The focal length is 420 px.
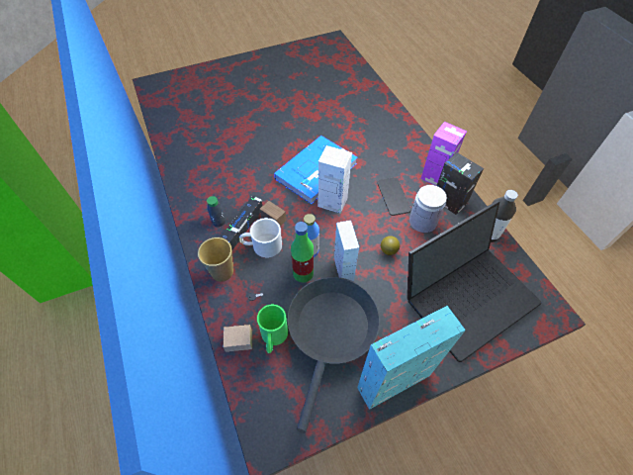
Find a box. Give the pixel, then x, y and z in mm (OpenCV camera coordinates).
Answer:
(237, 337), at (-200, 255, 1070)

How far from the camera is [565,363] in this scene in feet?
6.29

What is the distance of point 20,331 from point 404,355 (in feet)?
6.55

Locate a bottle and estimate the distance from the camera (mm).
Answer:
[302,254], 1081 mm

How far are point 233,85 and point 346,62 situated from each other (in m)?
0.49

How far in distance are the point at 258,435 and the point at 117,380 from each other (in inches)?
23.22

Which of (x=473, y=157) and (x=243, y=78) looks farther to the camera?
(x=473, y=157)

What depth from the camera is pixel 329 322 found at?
3.703ft

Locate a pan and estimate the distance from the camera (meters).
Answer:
(331,328), 1.119 meters

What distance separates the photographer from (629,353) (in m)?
1.94

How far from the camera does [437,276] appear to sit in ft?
3.83

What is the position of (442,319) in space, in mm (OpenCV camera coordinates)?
(244, 158, 816)

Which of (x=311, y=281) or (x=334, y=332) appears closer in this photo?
(x=334, y=332)

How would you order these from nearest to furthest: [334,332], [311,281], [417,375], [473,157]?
1. [417,375]
2. [334,332]
3. [311,281]
4. [473,157]

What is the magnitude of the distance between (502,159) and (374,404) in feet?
7.01

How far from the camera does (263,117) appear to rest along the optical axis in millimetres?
1595

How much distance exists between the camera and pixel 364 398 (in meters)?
1.01

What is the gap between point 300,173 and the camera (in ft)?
4.58

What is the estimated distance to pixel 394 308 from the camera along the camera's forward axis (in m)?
1.16

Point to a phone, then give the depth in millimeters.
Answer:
[394, 196], 1369 millimeters

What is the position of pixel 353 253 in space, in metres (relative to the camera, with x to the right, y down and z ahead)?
(0.095, 0.042, 1.077)
